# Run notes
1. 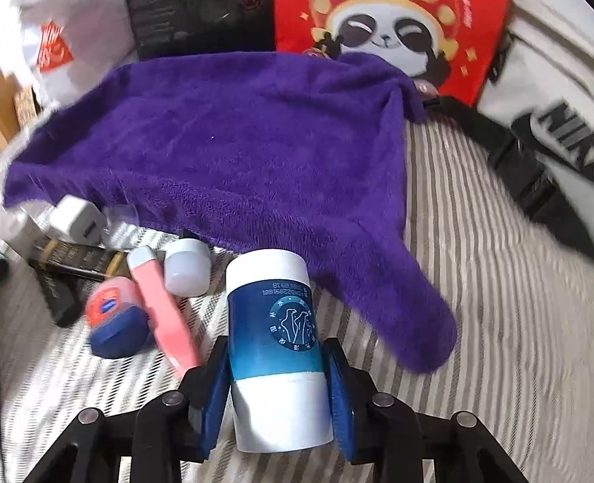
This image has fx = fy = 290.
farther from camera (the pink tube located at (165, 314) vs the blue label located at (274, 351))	the pink tube
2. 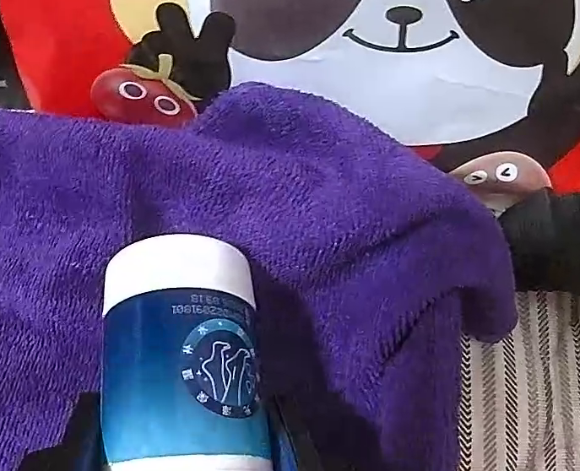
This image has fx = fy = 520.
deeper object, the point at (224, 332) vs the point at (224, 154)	the point at (224, 154)
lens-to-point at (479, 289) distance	11.7 cm
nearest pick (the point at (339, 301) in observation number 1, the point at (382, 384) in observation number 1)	the point at (382, 384) in observation number 1
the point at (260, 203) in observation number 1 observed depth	12.3 cm
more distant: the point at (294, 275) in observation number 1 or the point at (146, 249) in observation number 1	the point at (146, 249) in observation number 1
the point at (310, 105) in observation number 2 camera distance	12.6 cm
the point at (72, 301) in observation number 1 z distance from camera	12.1 cm
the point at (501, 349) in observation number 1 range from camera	12.2 cm
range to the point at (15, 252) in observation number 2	13.2 cm
